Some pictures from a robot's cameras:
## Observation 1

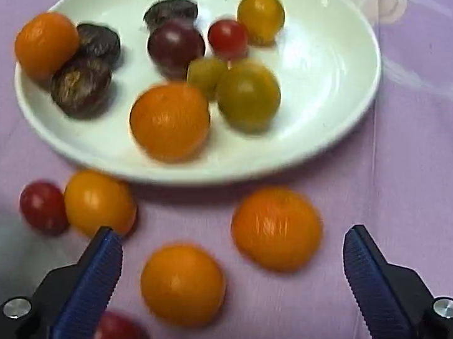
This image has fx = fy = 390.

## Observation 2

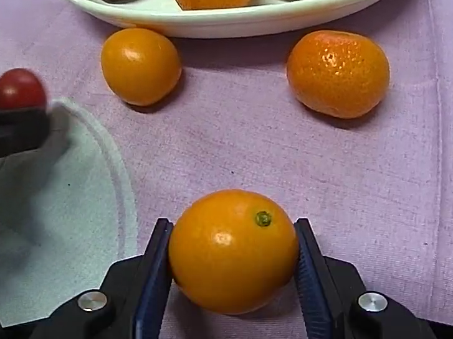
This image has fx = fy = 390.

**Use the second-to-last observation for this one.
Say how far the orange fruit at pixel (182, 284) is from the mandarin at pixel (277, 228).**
about 4.8 centimeters

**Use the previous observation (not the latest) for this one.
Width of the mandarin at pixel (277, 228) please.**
about 4.2 centimeters

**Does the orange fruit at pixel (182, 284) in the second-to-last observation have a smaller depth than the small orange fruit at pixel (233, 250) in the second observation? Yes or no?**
no

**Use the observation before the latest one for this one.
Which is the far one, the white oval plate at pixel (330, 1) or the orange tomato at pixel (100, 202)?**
the white oval plate

